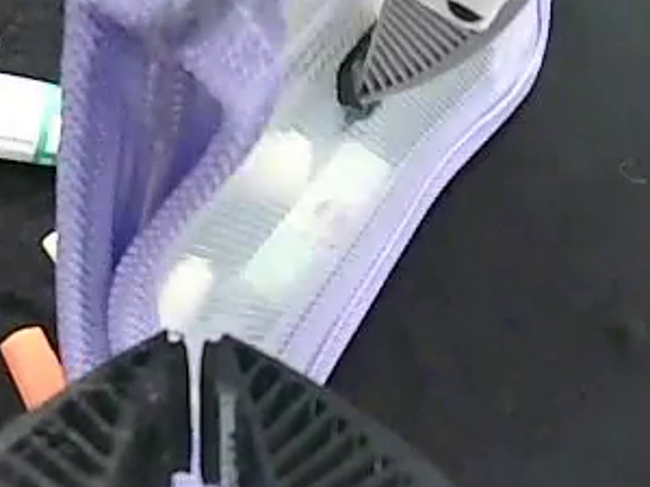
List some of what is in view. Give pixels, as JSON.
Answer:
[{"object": "see-through purple pouch", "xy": [239, 200]}]

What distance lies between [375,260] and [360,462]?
0.489ft

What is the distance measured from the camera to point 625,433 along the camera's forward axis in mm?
280

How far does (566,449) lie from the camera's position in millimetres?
269

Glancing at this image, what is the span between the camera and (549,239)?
11.76 inches

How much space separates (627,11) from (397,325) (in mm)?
174

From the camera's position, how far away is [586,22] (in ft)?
1.16

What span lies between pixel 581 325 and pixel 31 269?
6.15 inches

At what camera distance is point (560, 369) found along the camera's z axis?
0.28m

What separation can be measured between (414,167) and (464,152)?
2.7 centimetres

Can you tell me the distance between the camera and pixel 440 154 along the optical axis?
0.28 m

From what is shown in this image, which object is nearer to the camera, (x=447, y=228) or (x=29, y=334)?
(x=29, y=334)

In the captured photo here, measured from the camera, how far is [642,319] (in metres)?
0.30

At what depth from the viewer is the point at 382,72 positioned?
212 mm

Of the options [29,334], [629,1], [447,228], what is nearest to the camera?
[29,334]

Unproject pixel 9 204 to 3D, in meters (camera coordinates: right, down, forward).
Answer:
(-0.076, -0.009, 0.233)

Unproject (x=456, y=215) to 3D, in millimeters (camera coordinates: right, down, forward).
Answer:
(38, -8, 288)

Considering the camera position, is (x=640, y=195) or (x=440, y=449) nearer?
(x=440, y=449)
